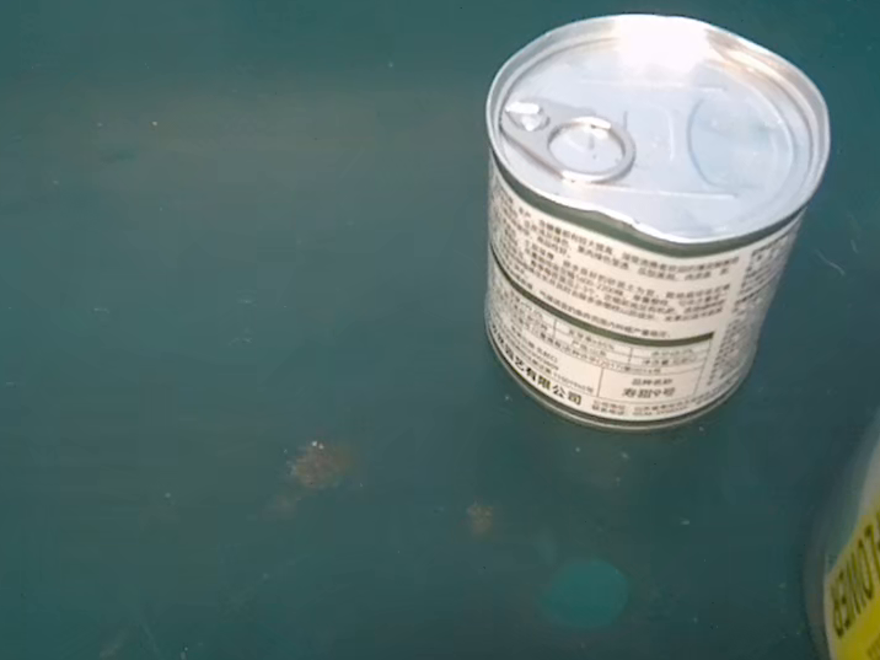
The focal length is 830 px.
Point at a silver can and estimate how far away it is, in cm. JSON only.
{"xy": [654, 127], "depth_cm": 19.5}
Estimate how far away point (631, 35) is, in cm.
20.6
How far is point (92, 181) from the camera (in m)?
0.272
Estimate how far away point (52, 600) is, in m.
0.185
